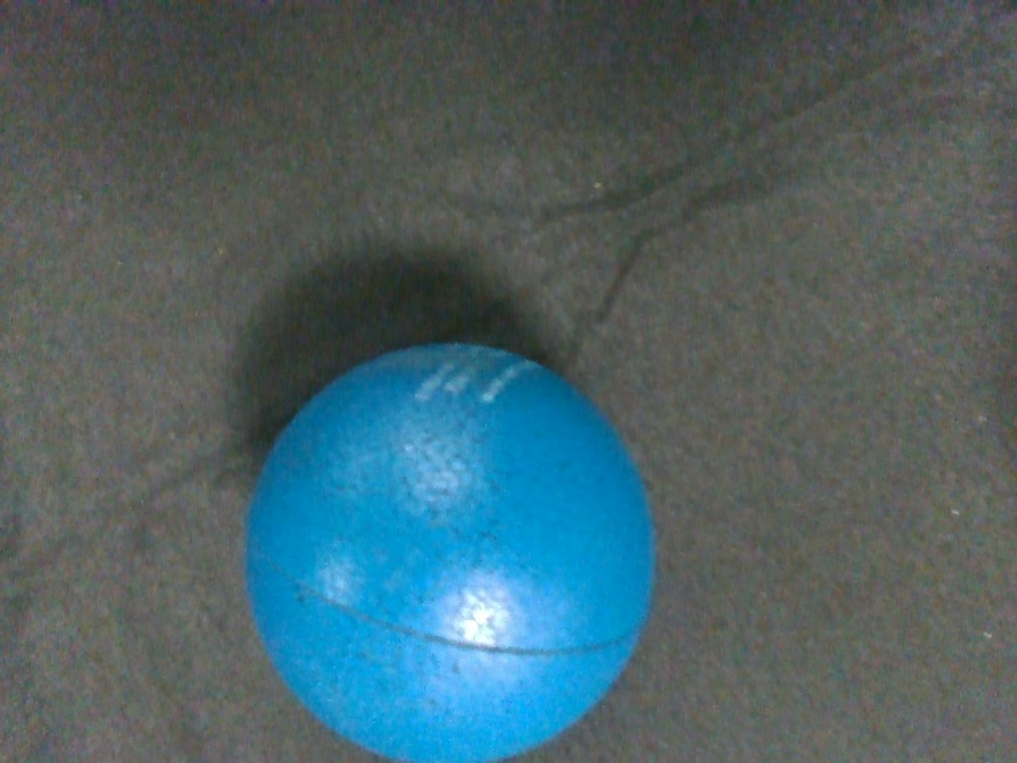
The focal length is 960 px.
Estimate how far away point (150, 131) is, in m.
0.184
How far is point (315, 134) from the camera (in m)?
0.183
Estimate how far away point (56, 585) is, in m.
0.181
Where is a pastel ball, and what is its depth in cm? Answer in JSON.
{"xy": [450, 528], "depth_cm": 11.9}
